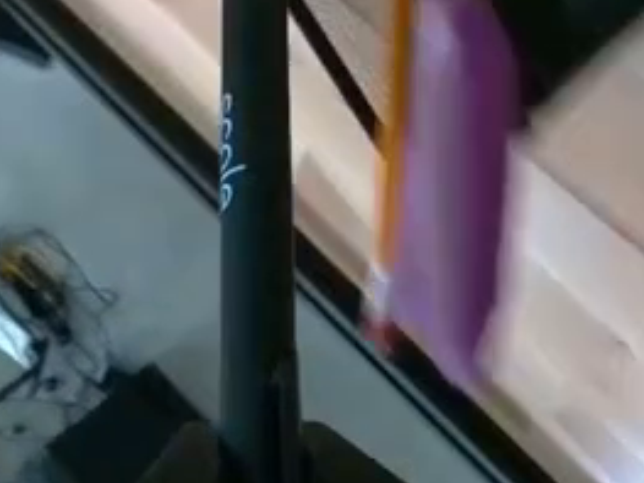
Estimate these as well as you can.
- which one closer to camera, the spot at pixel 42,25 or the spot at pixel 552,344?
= spot at pixel 552,344
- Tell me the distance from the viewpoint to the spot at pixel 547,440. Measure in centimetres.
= 40.2
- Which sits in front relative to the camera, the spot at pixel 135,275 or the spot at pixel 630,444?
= spot at pixel 630,444
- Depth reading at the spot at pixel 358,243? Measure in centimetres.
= 41.4
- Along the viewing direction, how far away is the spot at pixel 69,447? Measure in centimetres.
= 248.3
